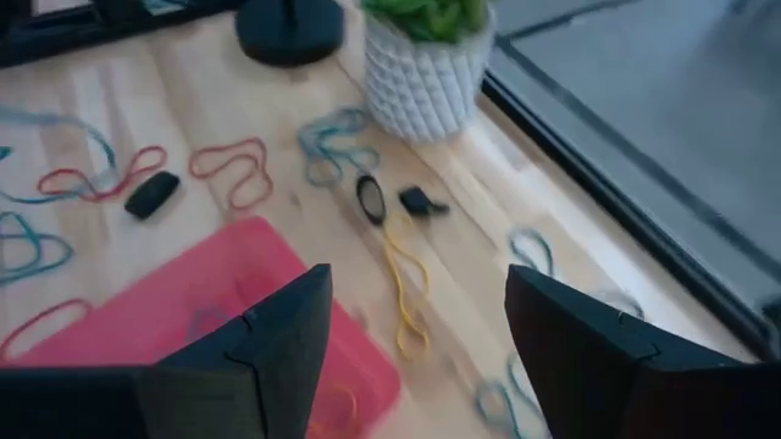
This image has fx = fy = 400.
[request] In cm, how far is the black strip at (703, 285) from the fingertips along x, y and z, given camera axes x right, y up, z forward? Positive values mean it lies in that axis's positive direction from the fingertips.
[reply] 27.6, -4.3, 24.8
